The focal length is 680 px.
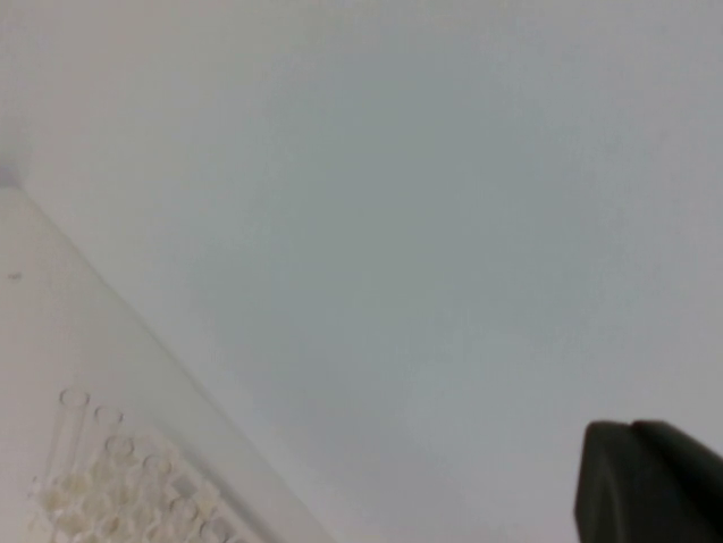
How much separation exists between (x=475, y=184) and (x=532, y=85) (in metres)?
0.060

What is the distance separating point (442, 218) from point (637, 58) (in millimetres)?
133

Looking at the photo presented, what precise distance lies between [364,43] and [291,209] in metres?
0.122

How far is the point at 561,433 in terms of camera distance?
0.379 metres

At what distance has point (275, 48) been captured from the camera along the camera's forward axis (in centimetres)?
44.7

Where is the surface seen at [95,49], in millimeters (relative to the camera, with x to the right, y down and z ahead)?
(-206, -172, 536)

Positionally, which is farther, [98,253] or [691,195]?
[98,253]

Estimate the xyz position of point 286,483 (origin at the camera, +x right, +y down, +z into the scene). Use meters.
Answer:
(-0.055, 0.157, 0.506)

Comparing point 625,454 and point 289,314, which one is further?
point 289,314

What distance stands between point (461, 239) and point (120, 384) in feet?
0.926

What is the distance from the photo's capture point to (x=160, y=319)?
0.569 metres

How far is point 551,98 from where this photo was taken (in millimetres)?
358

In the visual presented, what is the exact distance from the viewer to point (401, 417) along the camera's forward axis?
0.440 metres

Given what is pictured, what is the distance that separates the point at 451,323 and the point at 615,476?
318 millimetres

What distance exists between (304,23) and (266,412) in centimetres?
27.8

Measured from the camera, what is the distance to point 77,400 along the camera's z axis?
0.487 m

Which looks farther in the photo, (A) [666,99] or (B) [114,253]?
(B) [114,253]

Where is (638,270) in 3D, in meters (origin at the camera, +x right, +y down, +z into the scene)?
(0.137, 0.000, 0.345)

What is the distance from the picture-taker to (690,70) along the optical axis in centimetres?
31.2

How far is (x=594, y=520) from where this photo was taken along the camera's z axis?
106 mm

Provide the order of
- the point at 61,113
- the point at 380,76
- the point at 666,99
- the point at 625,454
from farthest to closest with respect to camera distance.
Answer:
the point at 61,113 → the point at 380,76 → the point at 666,99 → the point at 625,454

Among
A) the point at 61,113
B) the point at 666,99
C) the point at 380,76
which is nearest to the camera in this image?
the point at 666,99

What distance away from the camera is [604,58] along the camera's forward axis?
331 mm
